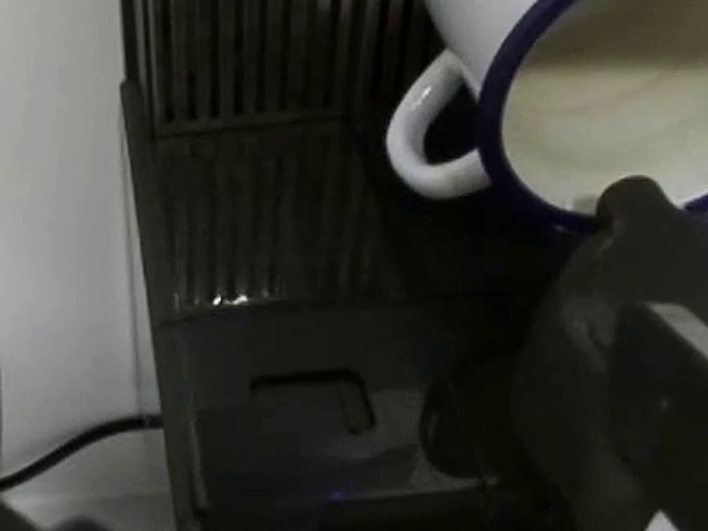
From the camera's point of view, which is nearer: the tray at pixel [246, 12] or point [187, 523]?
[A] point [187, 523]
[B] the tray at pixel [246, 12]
[A] point [187, 523]

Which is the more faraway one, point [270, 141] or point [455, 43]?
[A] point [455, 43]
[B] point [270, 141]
[B] point [270, 141]

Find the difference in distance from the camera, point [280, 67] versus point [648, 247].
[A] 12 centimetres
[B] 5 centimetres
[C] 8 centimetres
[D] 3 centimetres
[C] 8 centimetres

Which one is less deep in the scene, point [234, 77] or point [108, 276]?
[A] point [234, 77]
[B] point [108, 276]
[A] point [234, 77]

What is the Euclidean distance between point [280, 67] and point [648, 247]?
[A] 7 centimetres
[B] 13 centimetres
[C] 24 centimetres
[B] 13 centimetres

